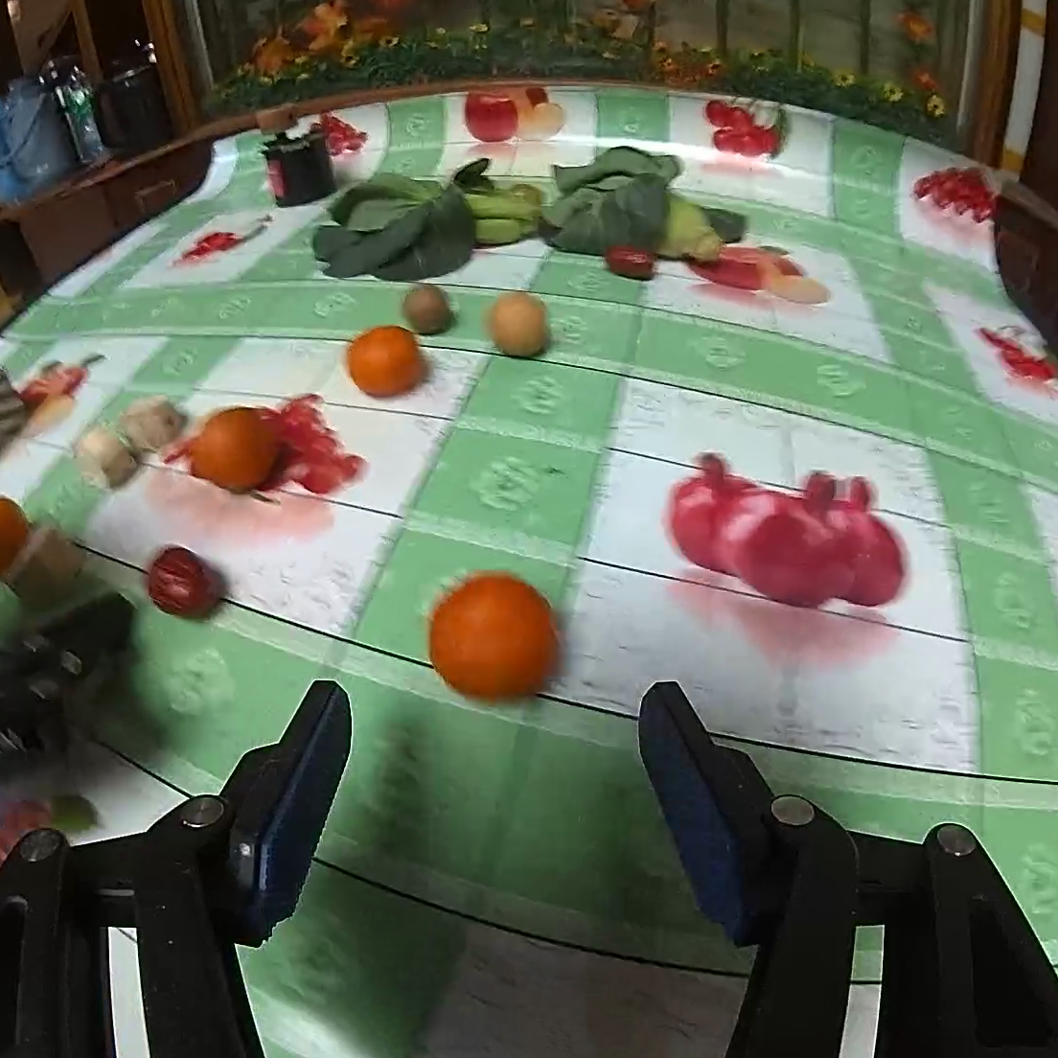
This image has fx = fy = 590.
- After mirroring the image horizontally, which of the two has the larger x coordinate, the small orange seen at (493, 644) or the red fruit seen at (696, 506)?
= the small orange
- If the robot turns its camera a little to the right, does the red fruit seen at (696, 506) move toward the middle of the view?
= yes
